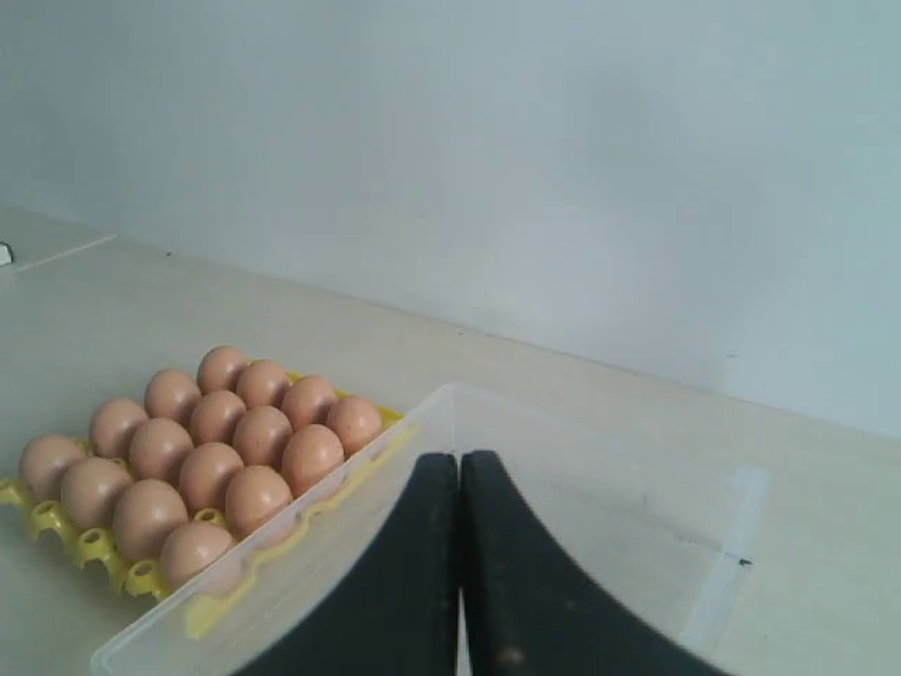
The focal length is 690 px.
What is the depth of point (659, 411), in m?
0.633
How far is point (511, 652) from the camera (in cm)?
6.3
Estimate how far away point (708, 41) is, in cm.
53.2
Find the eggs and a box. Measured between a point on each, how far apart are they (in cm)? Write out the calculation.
Eggs: at (213, 451), depth ~ 45.9 cm
Box: at (704, 565), depth ~ 47.0 cm
Offset in the image plane ~ 33.6 cm
Depth offset = 47.0 - 45.9 = 1.1 cm
Total distance = sqrt(offset in the image plane**2 + depth offset**2) = sqrt(33.6**2 + 1.1**2) = 33.6 cm
